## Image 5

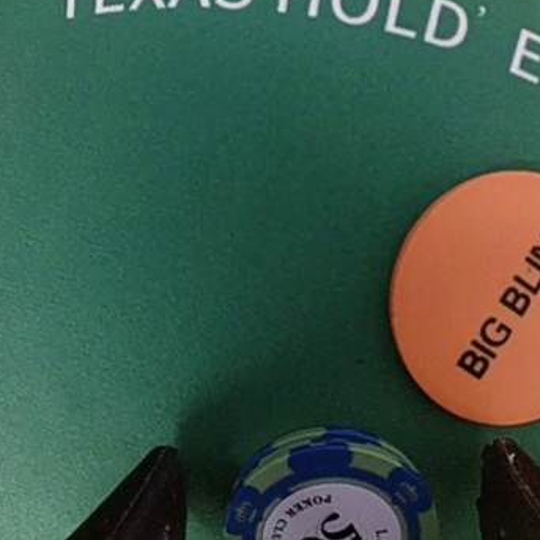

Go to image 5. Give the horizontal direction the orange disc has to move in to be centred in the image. left
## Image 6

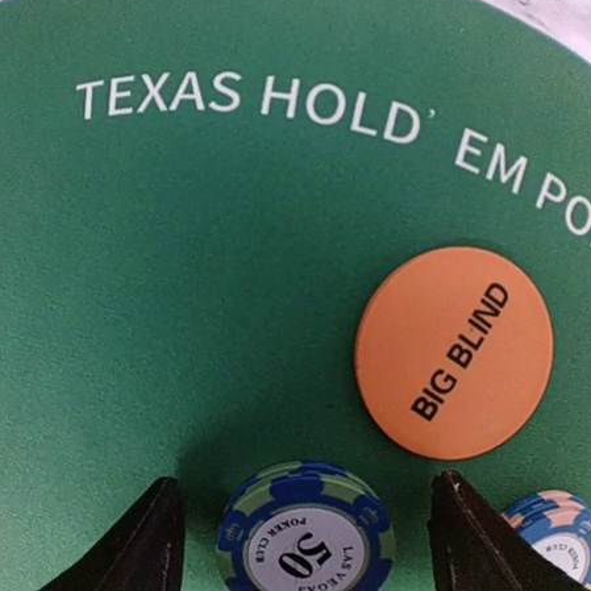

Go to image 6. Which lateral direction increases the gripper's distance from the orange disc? left
